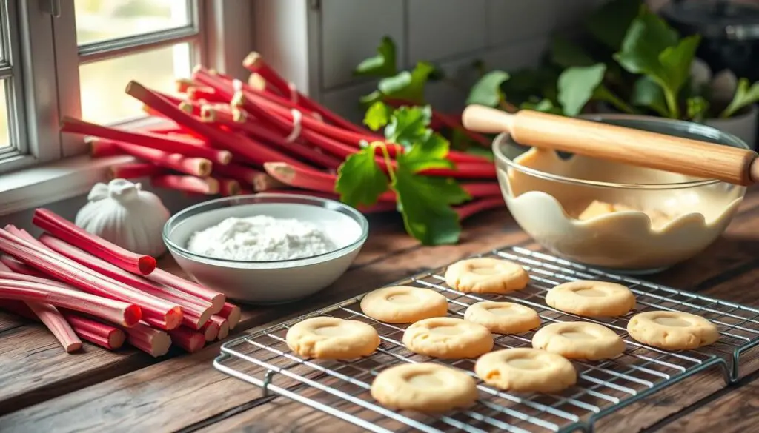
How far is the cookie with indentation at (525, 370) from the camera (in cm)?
118.6
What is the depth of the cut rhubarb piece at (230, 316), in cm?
130.0
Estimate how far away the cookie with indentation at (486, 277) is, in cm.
135.5
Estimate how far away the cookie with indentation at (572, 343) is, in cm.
123.4
